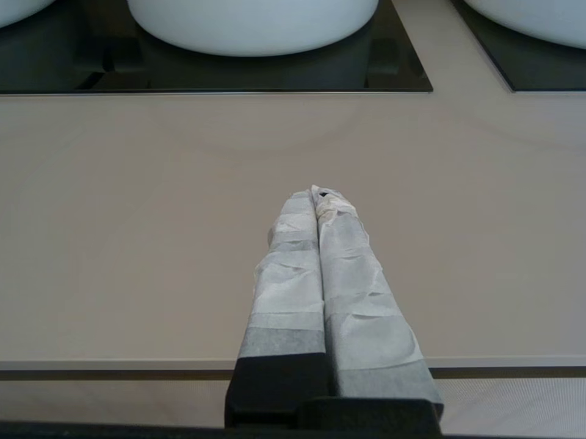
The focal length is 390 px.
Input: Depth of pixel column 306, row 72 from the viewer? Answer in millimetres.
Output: ~404 millimetres
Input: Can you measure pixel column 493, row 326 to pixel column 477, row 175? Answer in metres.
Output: ~0.131 metres
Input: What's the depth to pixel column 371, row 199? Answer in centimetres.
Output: ~29.9 centimetres
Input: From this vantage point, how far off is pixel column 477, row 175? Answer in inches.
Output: ~12.5 inches
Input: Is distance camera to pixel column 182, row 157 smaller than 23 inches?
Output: yes
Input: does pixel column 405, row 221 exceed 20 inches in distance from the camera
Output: no
